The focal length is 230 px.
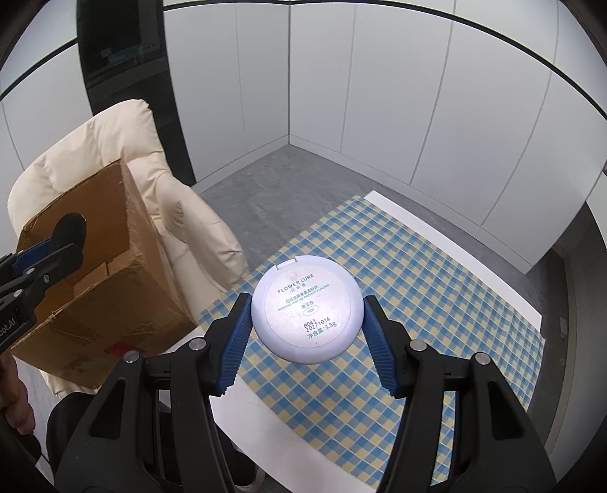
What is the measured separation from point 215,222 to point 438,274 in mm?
410

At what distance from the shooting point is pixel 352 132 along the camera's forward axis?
121.5cm

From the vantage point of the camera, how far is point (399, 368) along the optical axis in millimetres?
66

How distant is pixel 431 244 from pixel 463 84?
818mm

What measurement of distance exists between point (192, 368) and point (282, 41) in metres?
1.515

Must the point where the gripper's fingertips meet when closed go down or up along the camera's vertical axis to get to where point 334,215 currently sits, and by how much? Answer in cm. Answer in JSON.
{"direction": "up", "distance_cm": 8.7}

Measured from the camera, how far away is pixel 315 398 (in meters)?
0.258

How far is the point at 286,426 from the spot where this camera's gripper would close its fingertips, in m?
0.231

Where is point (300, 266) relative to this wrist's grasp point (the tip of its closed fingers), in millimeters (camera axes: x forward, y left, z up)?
(-12, 3, 23)

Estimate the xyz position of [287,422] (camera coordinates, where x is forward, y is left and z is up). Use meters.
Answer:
(0.234, 0.021, -0.238)

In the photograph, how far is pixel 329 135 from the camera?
1336 mm

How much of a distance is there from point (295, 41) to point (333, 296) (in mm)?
1484

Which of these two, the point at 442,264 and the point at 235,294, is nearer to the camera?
the point at 235,294

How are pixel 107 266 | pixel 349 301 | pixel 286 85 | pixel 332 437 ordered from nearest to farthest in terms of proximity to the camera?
pixel 349 301 → pixel 332 437 → pixel 107 266 → pixel 286 85

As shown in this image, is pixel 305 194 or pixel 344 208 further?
pixel 305 194

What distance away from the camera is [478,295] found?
1.157ft

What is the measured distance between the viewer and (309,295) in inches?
4.30

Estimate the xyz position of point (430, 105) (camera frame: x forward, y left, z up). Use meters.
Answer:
(0.827, -0.579, 0.614)

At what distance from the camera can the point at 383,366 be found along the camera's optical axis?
0.252ft

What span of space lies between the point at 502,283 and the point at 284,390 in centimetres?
48.3

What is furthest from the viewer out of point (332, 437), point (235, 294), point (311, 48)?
point (311, 48)

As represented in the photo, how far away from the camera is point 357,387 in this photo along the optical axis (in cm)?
26.7

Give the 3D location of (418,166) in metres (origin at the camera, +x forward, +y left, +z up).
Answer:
(1.076, -0.597, 0.384)

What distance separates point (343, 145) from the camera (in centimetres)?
131.9

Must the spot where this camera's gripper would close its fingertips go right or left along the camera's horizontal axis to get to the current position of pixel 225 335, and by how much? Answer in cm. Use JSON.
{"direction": "left", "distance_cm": 3.2}

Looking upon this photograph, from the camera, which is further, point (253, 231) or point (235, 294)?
point (253, 231)

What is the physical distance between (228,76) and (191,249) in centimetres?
98.0
